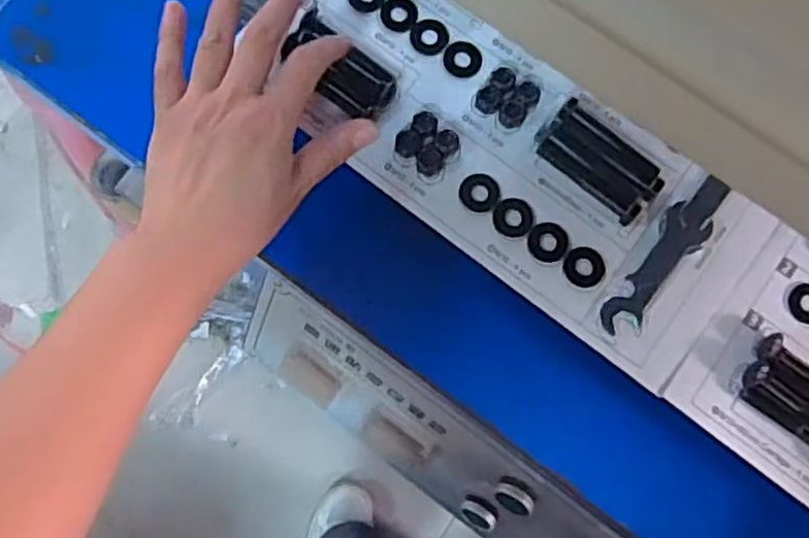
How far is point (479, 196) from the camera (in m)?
0.446
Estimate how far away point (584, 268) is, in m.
0.437
